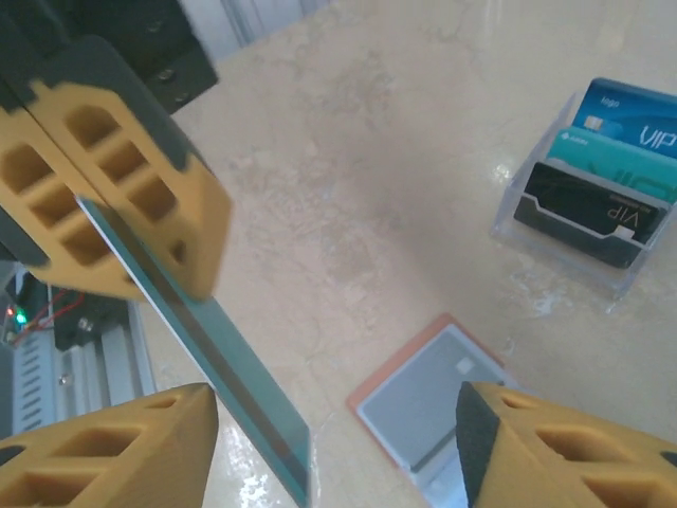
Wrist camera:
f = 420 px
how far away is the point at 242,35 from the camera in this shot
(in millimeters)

661 mm

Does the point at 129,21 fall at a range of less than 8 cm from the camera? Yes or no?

No

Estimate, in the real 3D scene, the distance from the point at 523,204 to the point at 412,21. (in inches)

13.9 in

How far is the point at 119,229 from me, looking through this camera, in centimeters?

10.3 cm

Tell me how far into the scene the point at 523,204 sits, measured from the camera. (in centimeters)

32.6 cm

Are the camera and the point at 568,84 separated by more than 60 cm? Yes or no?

No

